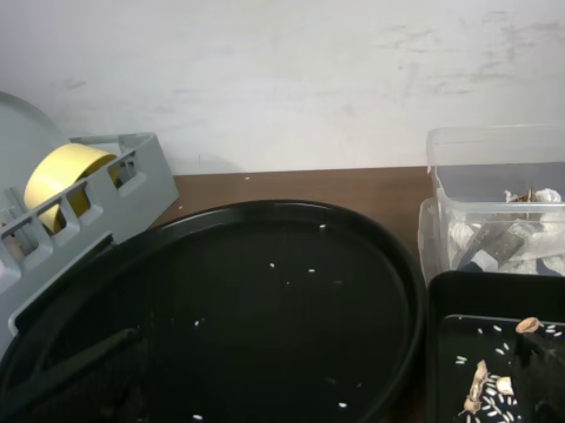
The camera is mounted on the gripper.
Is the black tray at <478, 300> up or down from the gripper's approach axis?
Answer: down
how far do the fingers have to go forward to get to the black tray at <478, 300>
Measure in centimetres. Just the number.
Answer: 18.5
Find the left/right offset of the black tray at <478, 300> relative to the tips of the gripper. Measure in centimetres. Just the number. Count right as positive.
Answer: 12.4
